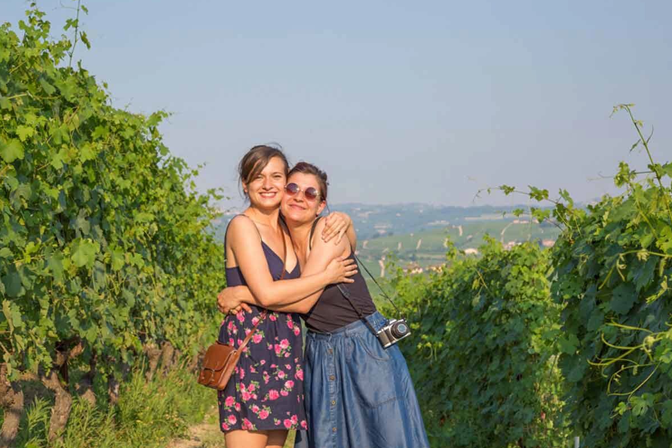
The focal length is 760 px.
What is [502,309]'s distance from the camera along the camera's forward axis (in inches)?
247

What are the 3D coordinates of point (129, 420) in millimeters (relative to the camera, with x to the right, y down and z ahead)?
(-1754, 1667, 6387)

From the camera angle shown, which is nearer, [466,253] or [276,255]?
[276,255]

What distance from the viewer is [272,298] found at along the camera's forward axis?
136 inches

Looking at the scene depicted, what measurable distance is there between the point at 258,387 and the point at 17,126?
1.63 m

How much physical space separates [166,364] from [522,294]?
4.52 metres

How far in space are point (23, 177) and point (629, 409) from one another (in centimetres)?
303

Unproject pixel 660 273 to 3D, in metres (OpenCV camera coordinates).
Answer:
(1.14, 0.17, 2.66)

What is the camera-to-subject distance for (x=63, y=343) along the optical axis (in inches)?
227

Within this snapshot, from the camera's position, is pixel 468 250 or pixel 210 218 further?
pixel 210 218

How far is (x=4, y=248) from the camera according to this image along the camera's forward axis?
10.0 ft

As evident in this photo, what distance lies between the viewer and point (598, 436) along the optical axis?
3.56 m

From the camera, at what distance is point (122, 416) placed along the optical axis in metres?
6.35

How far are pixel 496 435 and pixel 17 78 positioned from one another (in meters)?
4.74

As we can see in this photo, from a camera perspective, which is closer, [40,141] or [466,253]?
[40,141]

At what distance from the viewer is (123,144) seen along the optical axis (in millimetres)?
6504

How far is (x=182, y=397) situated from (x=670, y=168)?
603cm

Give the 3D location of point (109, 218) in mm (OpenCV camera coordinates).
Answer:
(-1631, -43, 5421)

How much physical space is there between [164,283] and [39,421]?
6.56 feet

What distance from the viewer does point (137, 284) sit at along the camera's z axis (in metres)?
6.26

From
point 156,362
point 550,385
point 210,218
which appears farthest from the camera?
point 210,218

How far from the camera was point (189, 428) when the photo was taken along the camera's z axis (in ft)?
24.3

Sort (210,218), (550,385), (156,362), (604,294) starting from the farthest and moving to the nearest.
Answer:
(210,218)
(156,362)
(550,385)
(604,294)
